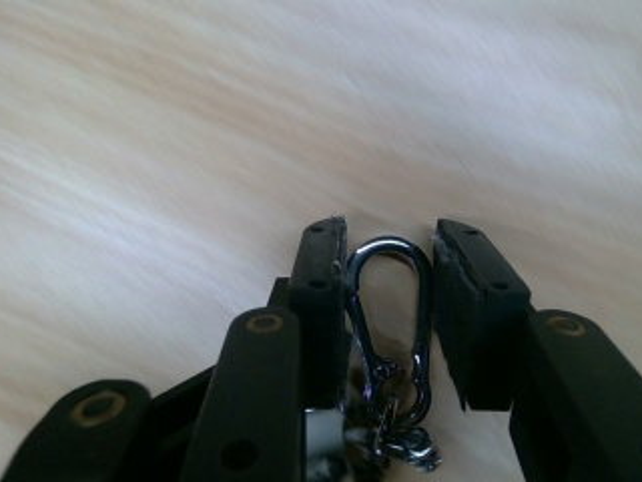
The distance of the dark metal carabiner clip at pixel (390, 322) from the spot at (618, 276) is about 60 mm.
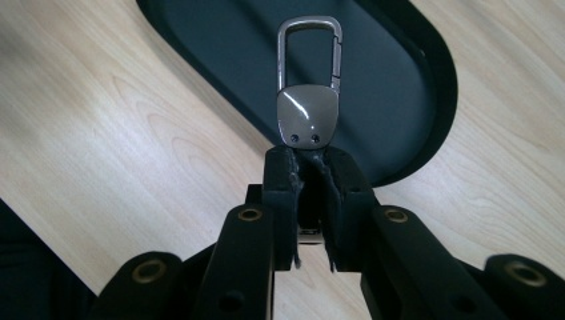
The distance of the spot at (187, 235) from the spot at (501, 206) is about 274 mm.
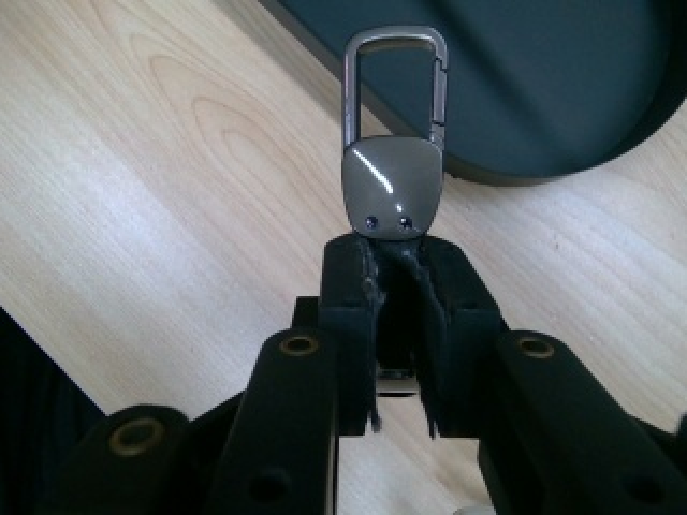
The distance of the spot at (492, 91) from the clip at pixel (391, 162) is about 171 mm.
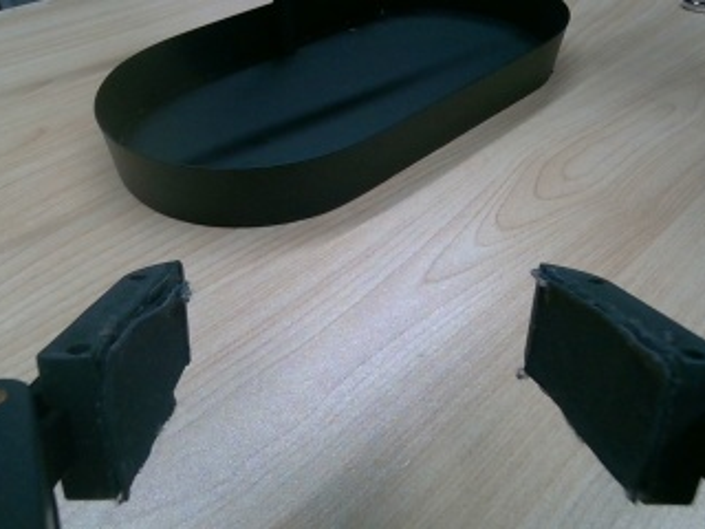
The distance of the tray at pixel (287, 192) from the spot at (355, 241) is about 35 mm.
